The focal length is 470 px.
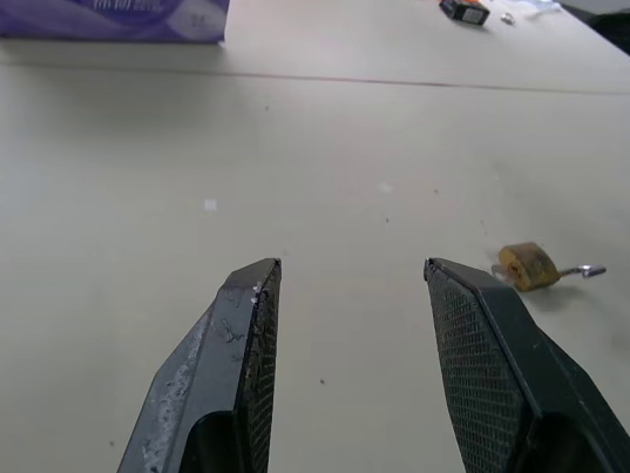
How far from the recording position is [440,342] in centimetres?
9.6

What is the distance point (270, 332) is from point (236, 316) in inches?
0.42

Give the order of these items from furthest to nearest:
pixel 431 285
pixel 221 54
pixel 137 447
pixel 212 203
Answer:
pixel 221 54, pixel 212 203, pixel 431 285, pixel 137 447

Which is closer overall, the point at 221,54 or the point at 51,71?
the point at 51,71

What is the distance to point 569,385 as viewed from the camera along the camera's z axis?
62 mm

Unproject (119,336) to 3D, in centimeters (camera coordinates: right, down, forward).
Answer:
(-6.6, 3.3, 15.3)

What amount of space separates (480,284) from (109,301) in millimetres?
131

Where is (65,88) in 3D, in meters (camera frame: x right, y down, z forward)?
(-0.129, -0.077, 0.235)

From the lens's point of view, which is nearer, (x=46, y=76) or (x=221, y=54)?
(x=46, y=76)

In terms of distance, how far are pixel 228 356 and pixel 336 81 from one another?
0.28 m

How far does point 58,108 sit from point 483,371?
0.23 m

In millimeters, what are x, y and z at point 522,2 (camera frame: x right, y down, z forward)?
(289, -326, 638)

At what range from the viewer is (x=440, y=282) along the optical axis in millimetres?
96

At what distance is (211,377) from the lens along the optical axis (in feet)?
0.21

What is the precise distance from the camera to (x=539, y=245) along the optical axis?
24.8 cm

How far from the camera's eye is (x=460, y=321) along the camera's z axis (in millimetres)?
83

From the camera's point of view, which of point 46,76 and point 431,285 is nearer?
point 431,285

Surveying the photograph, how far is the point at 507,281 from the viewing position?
0.24 metres

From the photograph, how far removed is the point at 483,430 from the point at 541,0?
2.583 feet

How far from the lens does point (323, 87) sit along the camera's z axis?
0.31 metres

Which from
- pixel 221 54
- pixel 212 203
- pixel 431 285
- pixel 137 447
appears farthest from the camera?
pixel 221 54

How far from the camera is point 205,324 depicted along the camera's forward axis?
0.07 m

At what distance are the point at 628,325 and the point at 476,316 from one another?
0.22 meters
